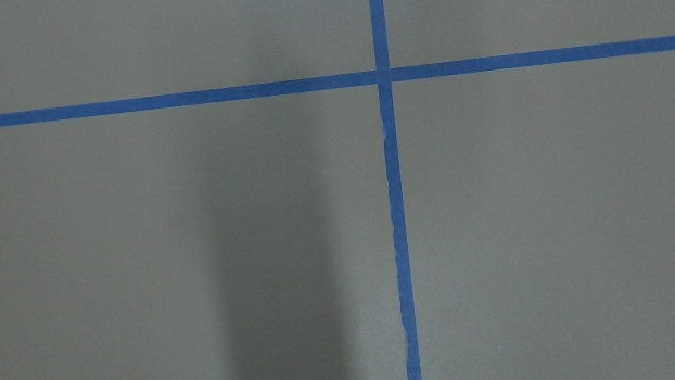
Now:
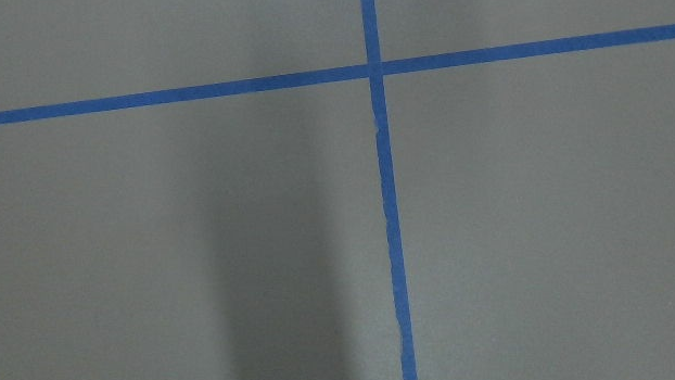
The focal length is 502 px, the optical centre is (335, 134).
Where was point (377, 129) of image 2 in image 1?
[384, 136]
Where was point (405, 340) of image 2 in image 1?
[411, 346]
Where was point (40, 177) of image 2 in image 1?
[46, 180]
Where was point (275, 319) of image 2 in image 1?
[281, 324]
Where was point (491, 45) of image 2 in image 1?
[499, 53]
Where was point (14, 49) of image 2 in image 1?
[21, 51]
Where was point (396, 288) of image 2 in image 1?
[402, 294]
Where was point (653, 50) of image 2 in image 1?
[660, 60]
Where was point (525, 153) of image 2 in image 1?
[532, 161]
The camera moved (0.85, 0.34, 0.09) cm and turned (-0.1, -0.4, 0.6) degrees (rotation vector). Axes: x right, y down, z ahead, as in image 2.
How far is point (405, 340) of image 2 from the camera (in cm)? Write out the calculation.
In image 1: (411, 346)
Lens distortion: small
Corrected for the turn = (411, 346) rotated by (0.1, 0.4, -0.6) degrees = (417, 344)
Parallax in x = 417 - 405 = 12 px
Pixels from centre = 417 - 335 = 82 px
Depth = (focal length · move right - pixels from centre · move ahead) / parallax = (502 · 0.85 - 82 · 0.09) / 12 = (426.7 - 7.38) / 12 = 419.32 / 12 = 34.9 cm
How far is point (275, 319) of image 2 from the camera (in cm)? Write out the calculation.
In image 1: (281, 324)
Lens distortion: small
Corrected for the turn = (281, 324) rotated by (0.1, 0.4, -0.6) degrees = (287, 323)
Parallax in x = 287 - 275 = 12 px
Pixels from centre = 287 - 335 = -48 px
Depth = (focal length · move right - pixels from centre · move ahead) / parallax = (502 · 0.85 - (-48) · 0.09) / 12 = (426.7 - (-4.32)) / 12 = 431.02 / 12 = 35.9 cm
